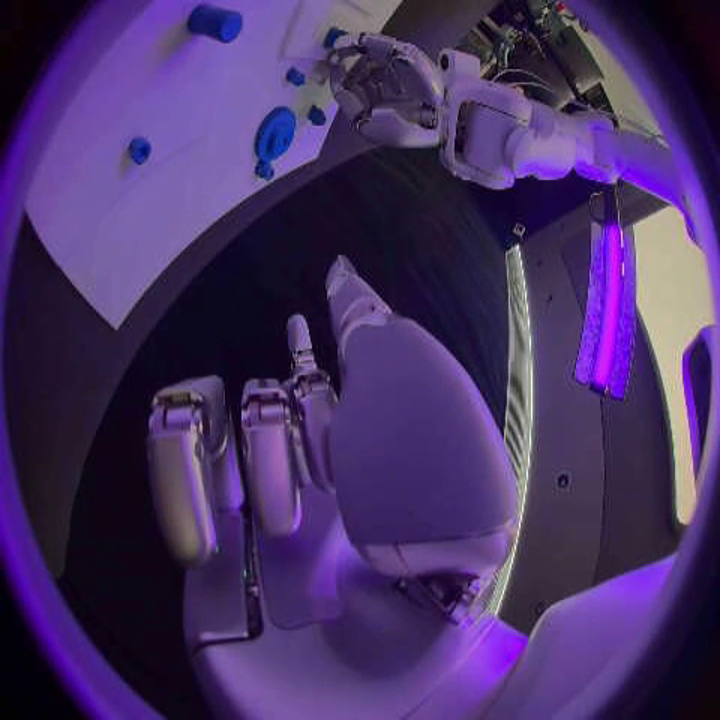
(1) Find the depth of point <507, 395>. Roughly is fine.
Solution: 1.3 m
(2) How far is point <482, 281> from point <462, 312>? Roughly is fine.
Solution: 0.6 m
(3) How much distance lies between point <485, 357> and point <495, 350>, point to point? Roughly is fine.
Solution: 0.2 m
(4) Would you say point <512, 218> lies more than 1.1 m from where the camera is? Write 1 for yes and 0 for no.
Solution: 1
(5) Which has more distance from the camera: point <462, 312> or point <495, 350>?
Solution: Point <495, 350>
